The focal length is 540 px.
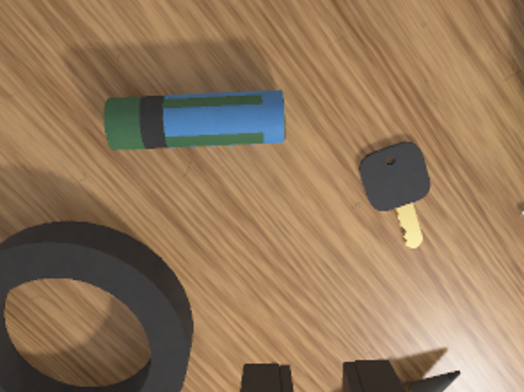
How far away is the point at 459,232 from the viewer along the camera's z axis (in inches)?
9.81

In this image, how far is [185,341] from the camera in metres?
0.239

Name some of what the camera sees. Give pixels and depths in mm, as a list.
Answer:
- battery [194, 119]: 210 mm
- key [397, 185]: 238 mm

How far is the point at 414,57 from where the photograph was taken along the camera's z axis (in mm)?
224

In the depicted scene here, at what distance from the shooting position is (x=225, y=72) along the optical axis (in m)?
0.224

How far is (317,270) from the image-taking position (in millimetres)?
255

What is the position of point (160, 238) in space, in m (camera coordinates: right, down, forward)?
(-0.047, 0.020, 0.248)

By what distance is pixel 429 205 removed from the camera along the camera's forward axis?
245mm

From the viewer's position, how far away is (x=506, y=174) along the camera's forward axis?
0.240 meters

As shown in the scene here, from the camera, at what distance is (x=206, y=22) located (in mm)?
218
